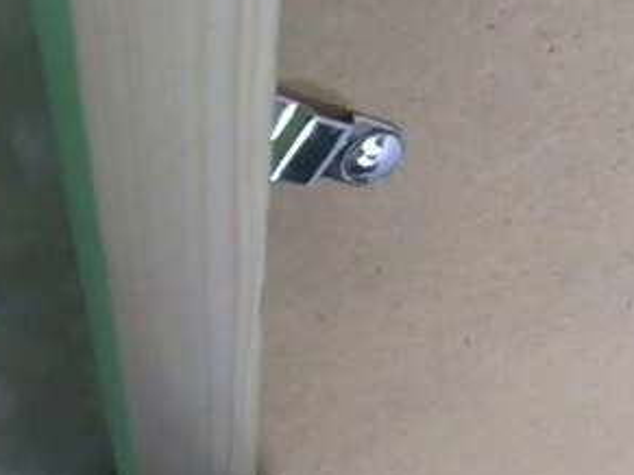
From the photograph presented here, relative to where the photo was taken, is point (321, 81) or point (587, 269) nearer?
point (321, 81)

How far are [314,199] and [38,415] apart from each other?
0.048 metres

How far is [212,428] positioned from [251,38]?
0.199 feet

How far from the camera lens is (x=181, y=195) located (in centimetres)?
10.0

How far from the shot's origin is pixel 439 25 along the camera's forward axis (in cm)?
10.1

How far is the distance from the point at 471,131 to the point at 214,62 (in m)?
0.037

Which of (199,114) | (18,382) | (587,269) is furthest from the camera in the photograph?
(587,269)

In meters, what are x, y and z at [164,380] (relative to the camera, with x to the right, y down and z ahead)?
(-0.020, 0.018, 0.119)

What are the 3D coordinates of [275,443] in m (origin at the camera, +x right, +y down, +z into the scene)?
(-0.007, 0.034, 0.151)

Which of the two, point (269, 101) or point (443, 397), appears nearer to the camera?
point (269, 101)

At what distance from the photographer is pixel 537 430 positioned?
0.598 ft

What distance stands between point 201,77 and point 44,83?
0.048 ft

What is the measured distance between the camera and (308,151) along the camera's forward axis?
10.5 cm

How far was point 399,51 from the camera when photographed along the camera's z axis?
102 mm

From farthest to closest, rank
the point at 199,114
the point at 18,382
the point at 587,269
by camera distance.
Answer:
the point at 587,269
the point at 18,382
the point at 199,114

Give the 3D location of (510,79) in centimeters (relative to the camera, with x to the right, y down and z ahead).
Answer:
(2.2, -1.7, 11.1)

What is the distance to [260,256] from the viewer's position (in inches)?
4.39

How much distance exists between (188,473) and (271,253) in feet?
0.130

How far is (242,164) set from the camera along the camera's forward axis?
0.100m

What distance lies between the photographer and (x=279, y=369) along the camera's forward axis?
136 millimetres

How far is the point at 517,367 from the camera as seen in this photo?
0.527ft
